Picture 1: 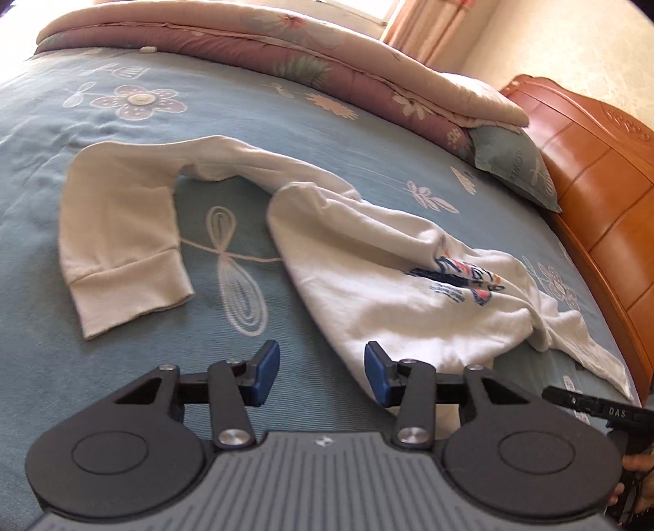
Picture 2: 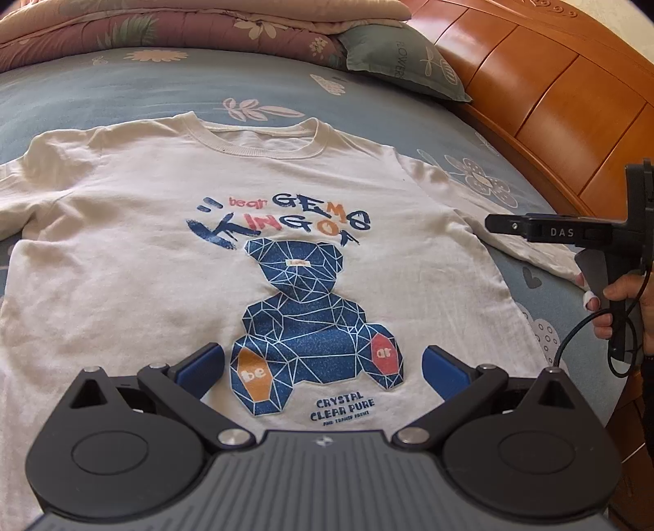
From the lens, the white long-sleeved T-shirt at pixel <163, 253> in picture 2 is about seventeen centimetres away.
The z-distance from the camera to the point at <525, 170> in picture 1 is eighty-three centimetres.
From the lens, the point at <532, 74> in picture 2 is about fifty-nine centimetres away.
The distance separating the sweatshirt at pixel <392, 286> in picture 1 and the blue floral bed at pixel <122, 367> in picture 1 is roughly twenty-two centimetres.
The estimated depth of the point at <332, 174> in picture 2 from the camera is thirty centimetres.
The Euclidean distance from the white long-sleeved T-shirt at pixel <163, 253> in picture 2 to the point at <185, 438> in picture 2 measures fifteen centimetres.
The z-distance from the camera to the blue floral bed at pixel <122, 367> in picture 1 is sixteen centimetres.
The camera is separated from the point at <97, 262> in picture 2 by fifteen centimetres.
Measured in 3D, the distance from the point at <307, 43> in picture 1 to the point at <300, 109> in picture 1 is thirty-four centimetres.
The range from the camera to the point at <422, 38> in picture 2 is seventy-two centimetres.
